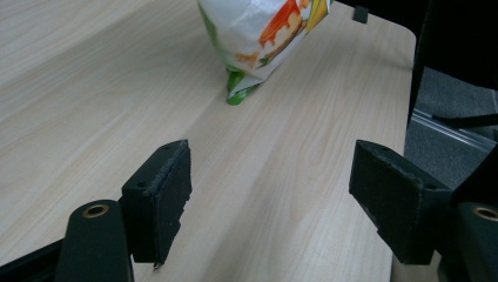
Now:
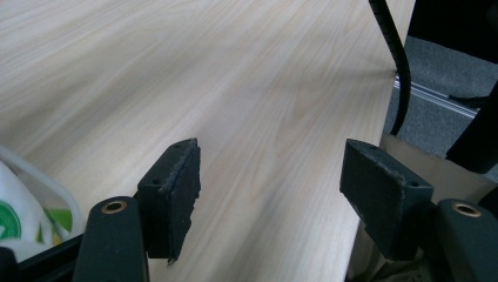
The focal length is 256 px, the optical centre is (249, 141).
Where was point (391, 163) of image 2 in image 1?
on the gripper
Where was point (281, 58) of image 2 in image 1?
[273, 131]
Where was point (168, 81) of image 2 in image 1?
hidden
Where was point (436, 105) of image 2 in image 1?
[420, 124]
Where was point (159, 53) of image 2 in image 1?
[125, 129]
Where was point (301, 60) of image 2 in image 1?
[296, 134]
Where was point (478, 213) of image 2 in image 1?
on the gripper
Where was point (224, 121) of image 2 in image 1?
[205, 234]
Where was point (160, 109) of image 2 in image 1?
hidden
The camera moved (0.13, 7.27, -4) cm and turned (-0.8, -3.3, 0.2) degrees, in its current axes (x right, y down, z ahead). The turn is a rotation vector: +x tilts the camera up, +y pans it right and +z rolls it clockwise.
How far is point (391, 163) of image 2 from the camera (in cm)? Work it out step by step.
Same point in image 1: it moves with the camera, so can't triangulate
Depth by eye: about 8.1 cm
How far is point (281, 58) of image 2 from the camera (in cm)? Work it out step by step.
Same point in image 1: (273, 131)
Lens distortion: small
With the camera's turn undone = (273, 131) rotated by (0.8, 3.3, -0.2) degrees = (288, 127)
Parallax in y = 127 - 58 = 69 px
Pixels from centre = 127 - 141 = -14 px
Depth = (focal length * move down - pixels from centre * move ahead) / parallax = (256 * 7.27 - (-14) * (-4)) / 69 = (1861.12 - 56) / 69 = 1805.12 / 69 = 26.2 cm
